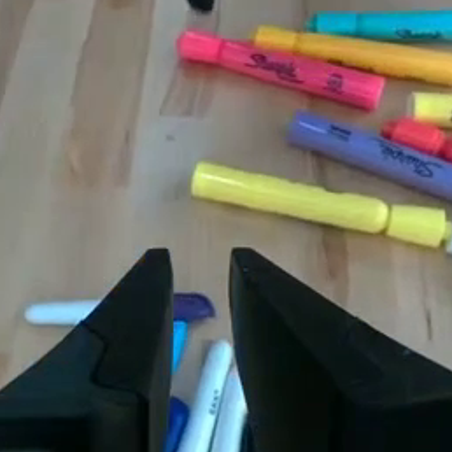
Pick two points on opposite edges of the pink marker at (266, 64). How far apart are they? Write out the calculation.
Physical size ≈ 11.9 cm
Edge pixels: (177, 41), (380, 95)
Size in the image = √((380 − 177)² + (95 − 41)²) = 210 px
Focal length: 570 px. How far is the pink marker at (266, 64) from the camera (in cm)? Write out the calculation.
Depth = focal length × physical size ÷ size in the image = 570 × 11.9 ÷ 210 = 32.3 cm
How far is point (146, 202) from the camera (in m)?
0.30
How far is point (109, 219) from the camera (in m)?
0.30
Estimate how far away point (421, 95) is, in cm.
29.7
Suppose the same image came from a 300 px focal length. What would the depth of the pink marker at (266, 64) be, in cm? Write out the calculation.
Depth = focal length × physical size ÷ size in the image = 300 × 11.9 ÷ 210 = 17.0 cm
